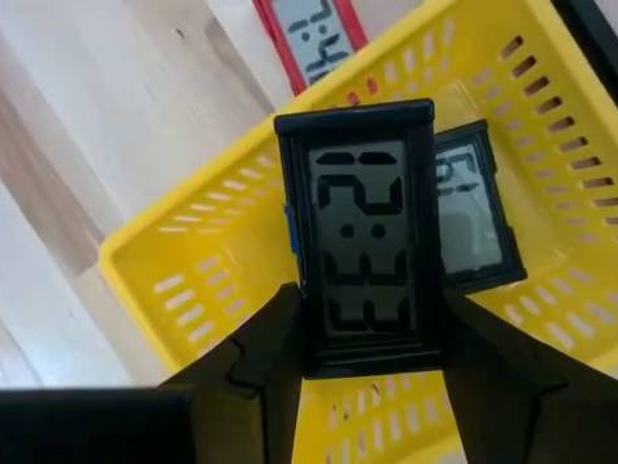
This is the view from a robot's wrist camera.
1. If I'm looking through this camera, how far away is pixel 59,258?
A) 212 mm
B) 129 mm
A) 212 mm
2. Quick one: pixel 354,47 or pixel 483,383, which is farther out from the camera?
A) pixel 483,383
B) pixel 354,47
B) pixel 354,47
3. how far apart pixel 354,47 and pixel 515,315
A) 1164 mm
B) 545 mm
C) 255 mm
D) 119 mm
D) 119 mm
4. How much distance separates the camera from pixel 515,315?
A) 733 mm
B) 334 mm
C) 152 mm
C) 152 mm
